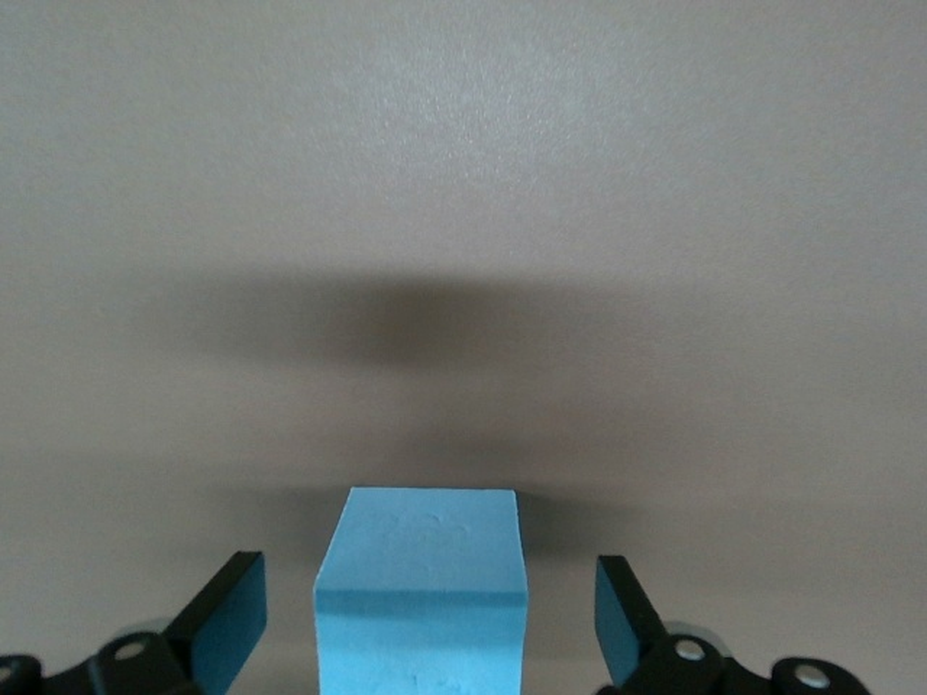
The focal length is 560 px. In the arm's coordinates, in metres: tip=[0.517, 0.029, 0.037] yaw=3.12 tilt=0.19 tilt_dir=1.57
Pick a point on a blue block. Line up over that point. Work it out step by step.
Blue block: at (420, 594)
Where the gripper would land: (432, 565)
Error right in the picture ≈ -0.002 m
Error up in the picture ≈ 0.005 m (measured parallel to the ground, though from here the point appears below the landing spot)
Picture right, in the arm's axes = (cos(yaw), sin(yaw)) = (cos(3.12), sin(3.12)) = (-1.000, 0.022)
Picture up, in the arm's axes = (-sin(yaw), cos(yaw)) = (-0.022, -1.000)
Move = error right × picture right + error up × picture up = -0.002 × (-1.000, 0.022) + 0.005 × (-0.022, -1.000) = (0.002, -0.005) m
New position = tip + move = (0.517, 0.029) + (0.002, -0.005) = (0.519, 0.024) m
Length of the move = √(0.002² + (-0.005)²) = 0.005 m
Lined up already (within 0.02 m)? 0.005 < 0.02, so yes
